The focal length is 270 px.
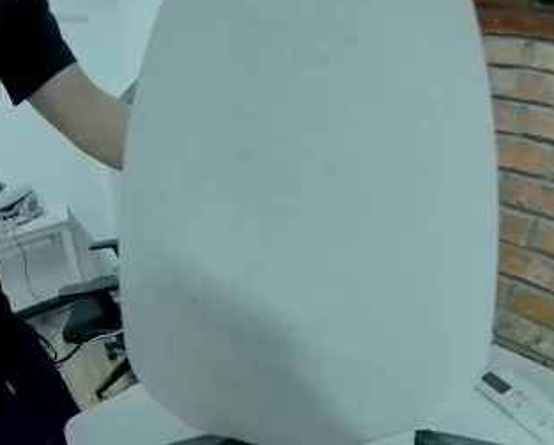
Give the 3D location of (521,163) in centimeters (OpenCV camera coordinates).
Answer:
(38.0, -12.3, 33.5)

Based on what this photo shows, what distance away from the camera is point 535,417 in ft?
0.60

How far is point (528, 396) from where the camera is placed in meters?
0.21

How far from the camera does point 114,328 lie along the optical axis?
943mm

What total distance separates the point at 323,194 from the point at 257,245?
17mm

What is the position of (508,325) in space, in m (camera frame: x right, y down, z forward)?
(0.418, 0.165, 0.346)

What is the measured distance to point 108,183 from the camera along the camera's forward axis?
6.745 ft

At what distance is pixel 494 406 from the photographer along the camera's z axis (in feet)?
0.73

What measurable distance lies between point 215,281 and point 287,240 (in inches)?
0.72

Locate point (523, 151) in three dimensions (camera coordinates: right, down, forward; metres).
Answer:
(0.379, -0.143, 0.332)

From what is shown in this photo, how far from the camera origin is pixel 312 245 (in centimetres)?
5.4

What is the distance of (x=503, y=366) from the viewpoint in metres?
0.30

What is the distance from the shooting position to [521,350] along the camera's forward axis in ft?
1.05

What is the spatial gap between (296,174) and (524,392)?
440mm

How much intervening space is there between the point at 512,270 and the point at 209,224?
0.51m

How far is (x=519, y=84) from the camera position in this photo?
0.33m
